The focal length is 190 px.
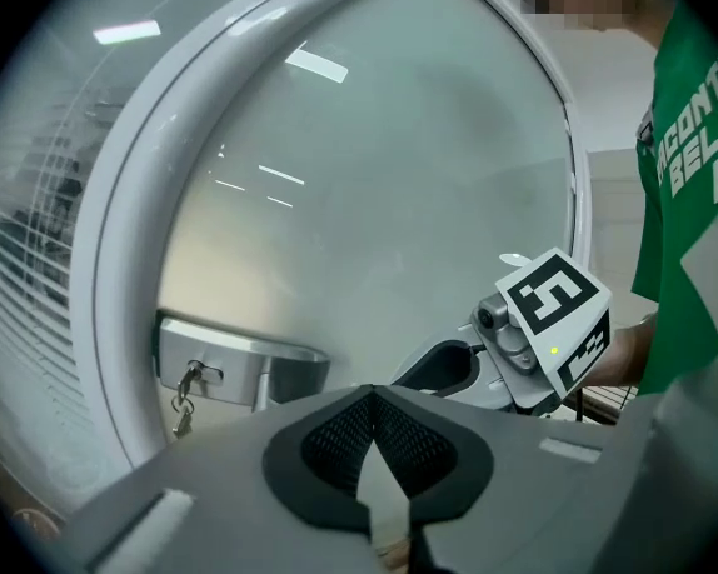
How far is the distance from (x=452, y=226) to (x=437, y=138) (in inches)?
4.66

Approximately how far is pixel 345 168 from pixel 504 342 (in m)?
0.207

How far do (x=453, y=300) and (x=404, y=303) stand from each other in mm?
82

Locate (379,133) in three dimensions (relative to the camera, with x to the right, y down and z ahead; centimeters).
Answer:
(1.9, -16.6, 17.1)

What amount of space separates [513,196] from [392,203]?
26.4 cm

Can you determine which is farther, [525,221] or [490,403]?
[525,221]

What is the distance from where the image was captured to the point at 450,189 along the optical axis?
0.698 feet

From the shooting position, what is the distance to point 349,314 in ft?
0.665

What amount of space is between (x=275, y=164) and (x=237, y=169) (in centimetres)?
3.5

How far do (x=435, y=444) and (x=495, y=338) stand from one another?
104mm

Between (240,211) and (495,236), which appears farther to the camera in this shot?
(495,236)

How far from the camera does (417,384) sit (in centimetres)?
15.7

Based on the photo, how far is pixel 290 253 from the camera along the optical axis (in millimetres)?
171

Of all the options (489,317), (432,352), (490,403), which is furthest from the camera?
(432,352)

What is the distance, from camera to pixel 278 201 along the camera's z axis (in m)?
0.157

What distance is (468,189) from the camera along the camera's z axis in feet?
0.730

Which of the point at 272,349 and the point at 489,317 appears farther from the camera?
the point at 272,349

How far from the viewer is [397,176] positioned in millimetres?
187

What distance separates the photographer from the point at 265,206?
0.155 metres

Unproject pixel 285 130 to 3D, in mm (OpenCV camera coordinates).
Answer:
(-70, -145, 143)

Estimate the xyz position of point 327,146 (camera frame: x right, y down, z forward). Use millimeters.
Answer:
(-32, -135, 159)

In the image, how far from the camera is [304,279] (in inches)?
7.10

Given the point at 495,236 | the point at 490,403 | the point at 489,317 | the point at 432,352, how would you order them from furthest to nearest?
1. the point at 495,236
2. the point at 432,352
3. the point at 489,317
4. the point at 490,403
